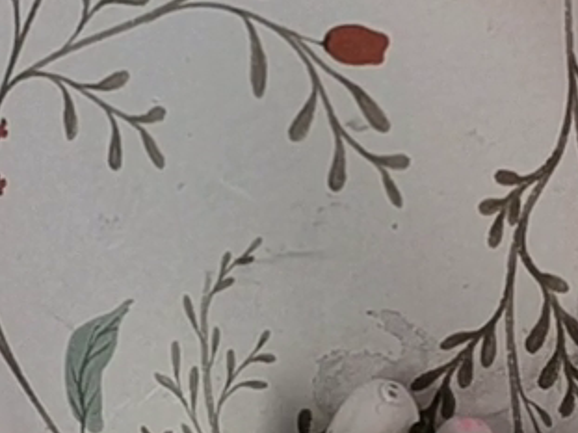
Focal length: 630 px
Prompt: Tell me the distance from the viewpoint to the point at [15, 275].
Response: 12.0 centimeters

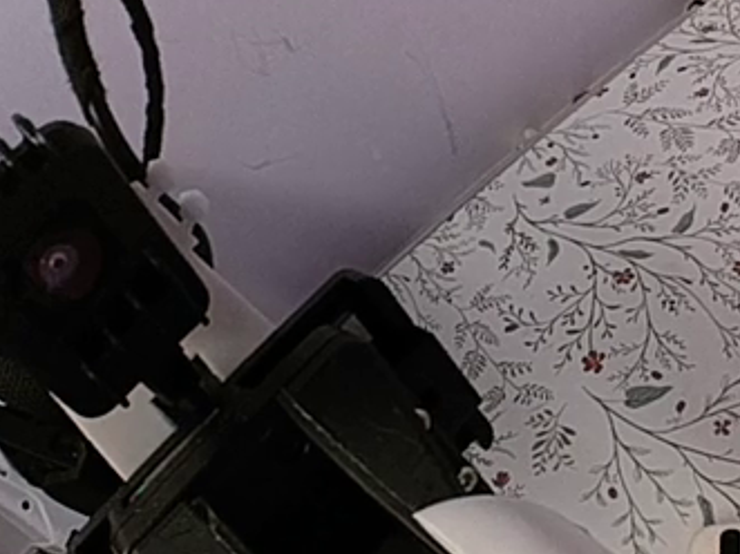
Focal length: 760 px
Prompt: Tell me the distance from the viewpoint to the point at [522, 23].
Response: 73.1 centimeters

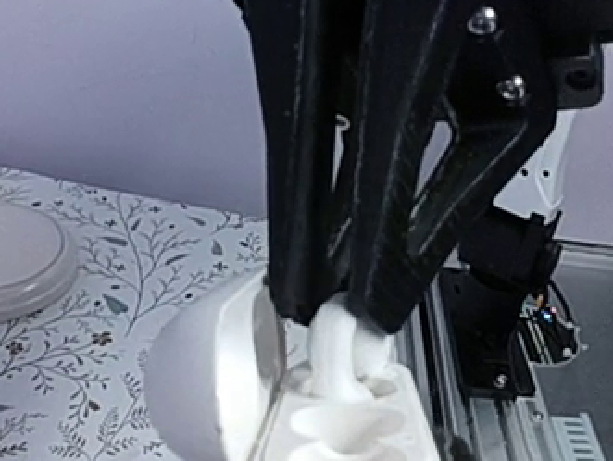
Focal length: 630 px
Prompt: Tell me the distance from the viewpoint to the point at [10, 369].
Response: 46.5 centimeters

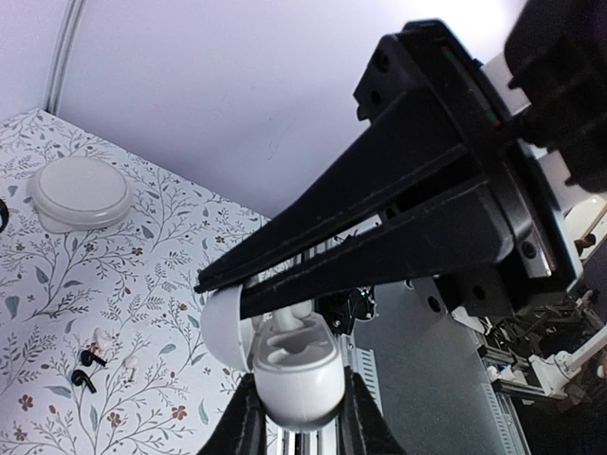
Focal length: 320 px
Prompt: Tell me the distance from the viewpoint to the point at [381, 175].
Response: 7.6 centimeters

